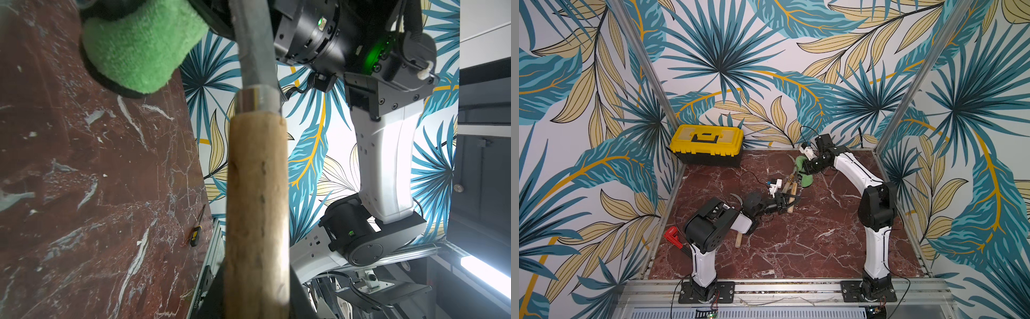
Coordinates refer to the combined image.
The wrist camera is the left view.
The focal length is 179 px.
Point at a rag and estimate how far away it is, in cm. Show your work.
Location: (141, 47)
Opposite edges: (94, 65), (207, 27)
Size in pixels = sqrt((207 - 94)**2 + (65 - 27)**2) = 119 px
True size ~ 6.7 cm
Depth = focal length * true size / size in pixels = 179 * 6.7 / 119 = 10.1 cm
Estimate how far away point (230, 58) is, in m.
0.595
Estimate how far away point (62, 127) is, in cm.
17.4
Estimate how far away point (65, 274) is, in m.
0.157
